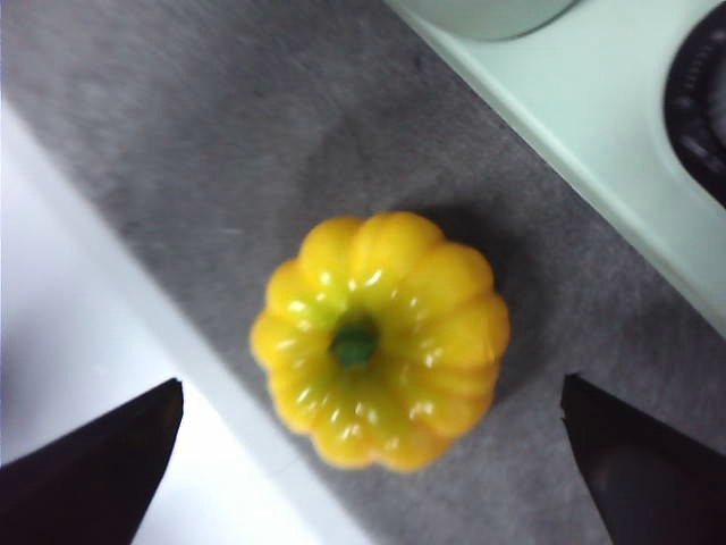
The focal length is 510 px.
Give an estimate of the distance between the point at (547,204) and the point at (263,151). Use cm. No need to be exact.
11
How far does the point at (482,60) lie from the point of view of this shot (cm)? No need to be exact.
14
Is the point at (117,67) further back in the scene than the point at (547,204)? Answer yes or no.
Yes
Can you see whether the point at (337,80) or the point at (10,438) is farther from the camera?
point at (10,438)
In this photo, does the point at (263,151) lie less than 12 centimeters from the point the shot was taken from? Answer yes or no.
No
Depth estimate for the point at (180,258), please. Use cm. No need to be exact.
22
